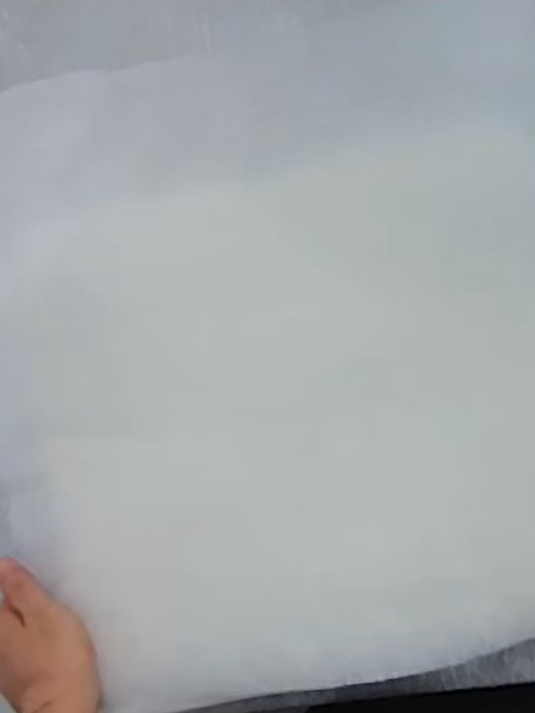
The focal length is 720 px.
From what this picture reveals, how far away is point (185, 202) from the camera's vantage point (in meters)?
0.570

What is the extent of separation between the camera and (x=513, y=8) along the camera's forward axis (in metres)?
0.607

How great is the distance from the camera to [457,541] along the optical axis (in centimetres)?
52.2

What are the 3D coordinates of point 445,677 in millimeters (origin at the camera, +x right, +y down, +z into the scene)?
(157, 280, 610)

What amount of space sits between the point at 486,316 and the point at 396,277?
7.3 centimetres

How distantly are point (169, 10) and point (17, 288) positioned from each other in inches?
11.26

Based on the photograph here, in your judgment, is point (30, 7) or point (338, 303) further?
point (30, 7)

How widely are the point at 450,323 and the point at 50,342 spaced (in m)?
0.305

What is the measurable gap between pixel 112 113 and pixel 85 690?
453 millimetres

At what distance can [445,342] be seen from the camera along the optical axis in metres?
0.527

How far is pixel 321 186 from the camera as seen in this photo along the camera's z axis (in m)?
0.557

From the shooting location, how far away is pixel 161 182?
0.579 metres

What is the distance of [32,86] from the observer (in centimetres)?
64.1

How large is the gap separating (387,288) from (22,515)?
336 mm

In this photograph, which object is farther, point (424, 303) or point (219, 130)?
point (219, 130)

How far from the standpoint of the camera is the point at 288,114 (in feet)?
1.909

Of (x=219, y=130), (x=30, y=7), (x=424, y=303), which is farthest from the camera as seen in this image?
(x=30, y=7)

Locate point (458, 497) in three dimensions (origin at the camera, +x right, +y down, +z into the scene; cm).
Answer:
(14.4, 10.5, 52.4)

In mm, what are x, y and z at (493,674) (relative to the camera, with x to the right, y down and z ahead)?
(196, 274, 601)

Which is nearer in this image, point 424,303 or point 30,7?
point 424,303

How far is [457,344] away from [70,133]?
358 millimetres

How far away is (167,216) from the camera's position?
56.8 cm

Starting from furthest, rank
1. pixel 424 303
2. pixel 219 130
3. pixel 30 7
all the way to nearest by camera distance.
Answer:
1. pixel 30 7
2. pixel 219 130
3. pixel 424 303
